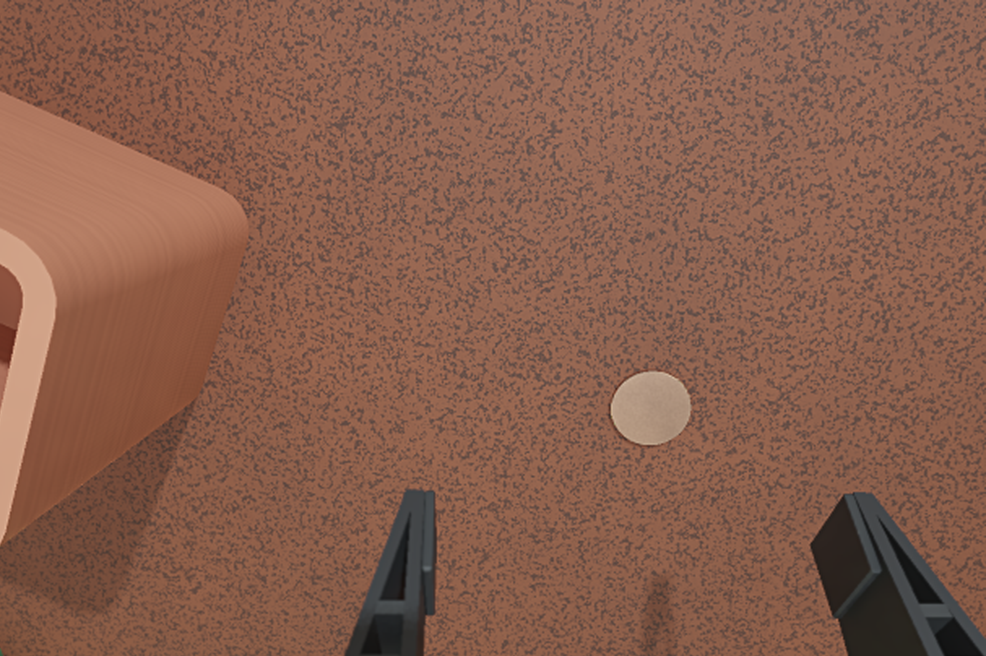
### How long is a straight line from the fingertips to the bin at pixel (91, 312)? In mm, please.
about 103 mm

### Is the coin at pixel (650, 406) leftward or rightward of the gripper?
right

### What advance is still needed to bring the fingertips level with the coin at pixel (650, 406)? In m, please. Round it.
about 0.06 m

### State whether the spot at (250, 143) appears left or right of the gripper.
left

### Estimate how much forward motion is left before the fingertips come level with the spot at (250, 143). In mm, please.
about 107 mm

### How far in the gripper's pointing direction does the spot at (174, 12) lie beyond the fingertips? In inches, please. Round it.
about 5 in

